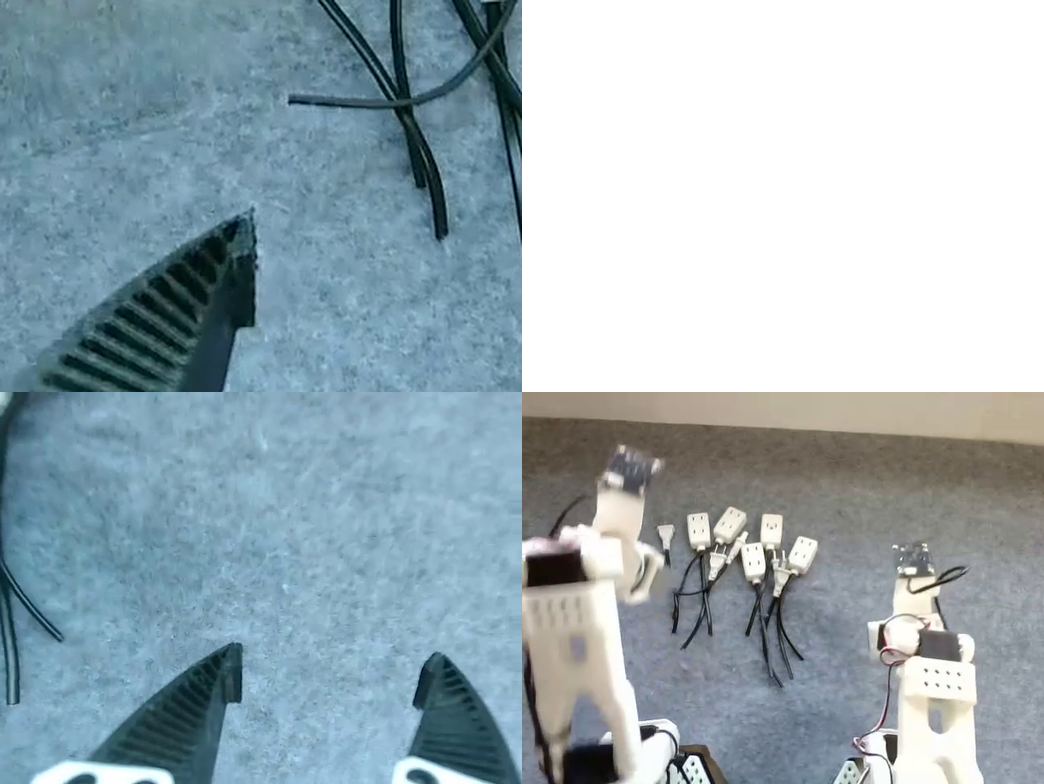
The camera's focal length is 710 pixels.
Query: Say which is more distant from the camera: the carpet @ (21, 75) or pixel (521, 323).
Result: The carpet @ (21, 75)
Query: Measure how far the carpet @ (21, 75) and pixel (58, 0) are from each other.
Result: 3.7 cm
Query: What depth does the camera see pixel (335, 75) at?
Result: 27.8 cm
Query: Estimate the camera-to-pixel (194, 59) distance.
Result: 29.4 cm
